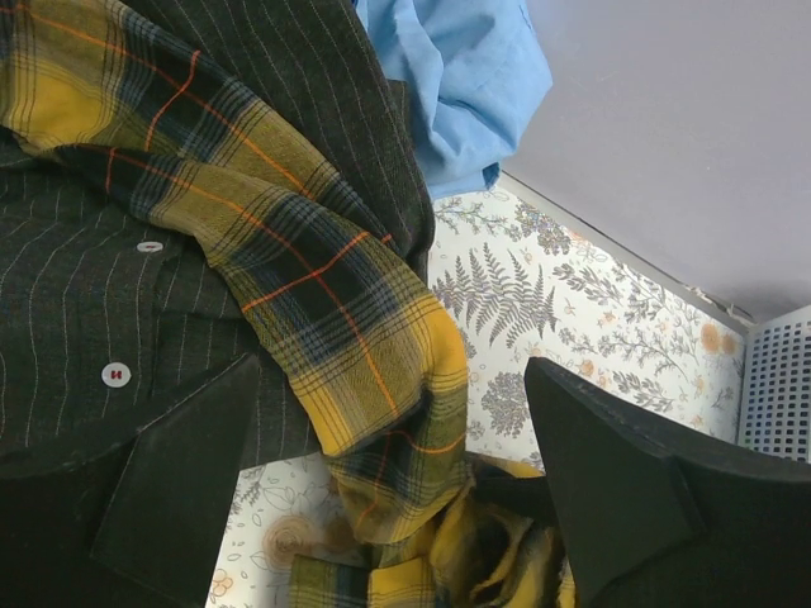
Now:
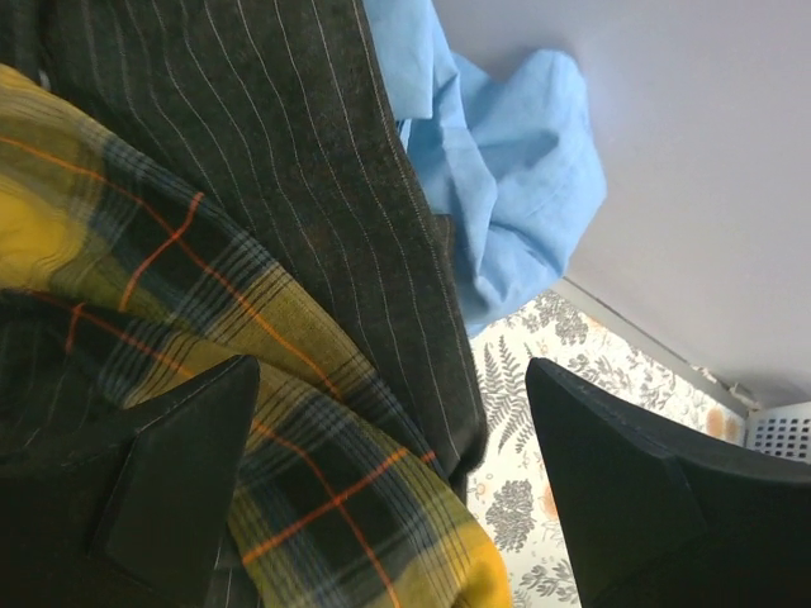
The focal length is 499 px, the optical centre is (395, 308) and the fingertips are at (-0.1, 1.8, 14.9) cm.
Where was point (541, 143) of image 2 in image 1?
[481, 27]
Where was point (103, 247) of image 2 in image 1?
[129, 110]
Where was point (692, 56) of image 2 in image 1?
out of view
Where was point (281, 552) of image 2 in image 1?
[271, 305]
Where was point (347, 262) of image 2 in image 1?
[309, 87]
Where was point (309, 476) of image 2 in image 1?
[293, 258]
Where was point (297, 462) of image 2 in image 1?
[283, 252]
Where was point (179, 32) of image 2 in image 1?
out of view
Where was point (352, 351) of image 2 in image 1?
[320, 160]
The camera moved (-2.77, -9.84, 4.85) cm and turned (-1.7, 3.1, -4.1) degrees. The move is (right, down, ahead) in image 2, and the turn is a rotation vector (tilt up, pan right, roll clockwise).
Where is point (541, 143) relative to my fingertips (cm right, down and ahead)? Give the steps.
In image 1: (481, 27)
Lens distortion: small
With the camera's turn undone = (481, 27) rotated by (1.7, -3.1, 4.1) degrees = (475, 16)
Shift in y = 16 - 143 = -127 px
Pixels from centre = 16 - 308 = -292 px
Depth = (focal length * move down - pixels from centre * move ahead) / shift = (499 * (-9.84) - (-292) * 4.85) / (-127) = (-4910.16 - (-1416.2)) / (-127) = -3493.96 / (-127) = 27.5 cm
Right of the camera = (x - centre x) * depth / focal length = (541 - 395) * 27.5 / 499 = 8.0 cm
Down from the camera = (y - centre y) * depth / focal length = (143 - 308) * 27.5 / 499 = -9.1 cm
From the fingertips = (right, down, depth) - fingertips = (8.0, -9.1, 27.5) - (-0.1, 1.8, 14.9) = (8.1, -10.9, 12.6) cm
Between the fingers? no
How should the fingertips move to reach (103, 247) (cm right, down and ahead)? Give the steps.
In image 1: (129, 110)
Lens distortion: small
With the camera's turn undone = (129, 110) rotated by (1.7, -3.1, 4.1) degrees = (106, 66)
Shift in y = 66 - 247 = -181 px
Pixels from centre = 66 - 308 = -242 px
Depth = (focal length * move down - pixels from centre * move ahead) / shift = (499 * (-9.84) - (-242) * 4.85) / (-181) = (-4910.16 - (-1173.7)) / (-181) = -3736.46 / (-181) = 20.6 cm
Right of the camera ~ -12.2 cm
Down from the camera ~ -2.6 cm
From the fingertips = (right, down, depth) - fingertips = (-12.2, -2.6, 20.6) - (-0.1, 1.8, 14.9) = (-12.1, -4.4, 5.7) cm
Between the fingers? no
